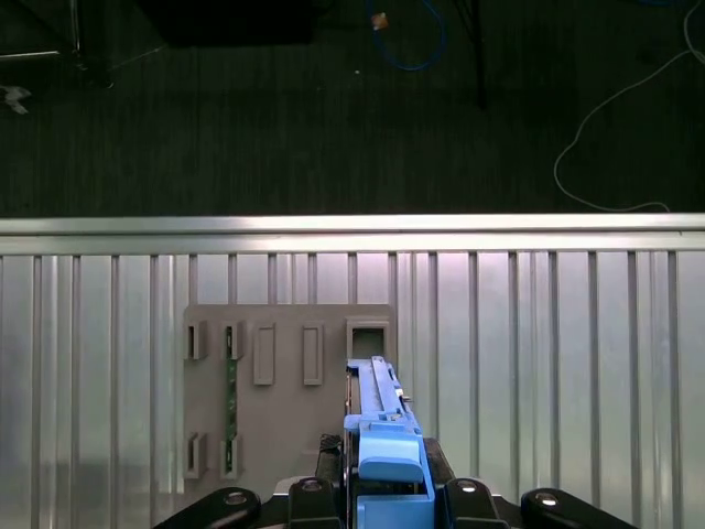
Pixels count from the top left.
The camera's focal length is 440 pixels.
> Checking: how far is the grey fixture plate seen at 288,376 from my camera right now (centimeters)?
Roughly 41.9 cm
> Please report how much more distance separates the camera from the spot at 299,258 than from the disk seen at 384,442. Measure in centimeters.
Roughly 30.6 cm
> Where along the depth axis is the spot at 560,387, counting from the camera (centimeters)?
Roughly 42.9 cm
> Camera distance of the spot at 185,297 (centimeters)?
Roughly 43.1 cm
> Not the pixel distance, the real one: how far is the spot at 299,258 from the grey fixture plate seen at 288,376 (centimeters)?
Roughly 11.5 cm
> Please identify which of the spot at 163,215 and the spot at 552,224 is nearest the camera.
The spot at 552,224
> How far from the camera would you say the spot at 629,24 is (centimeters)?
Roughly 126.5 cm
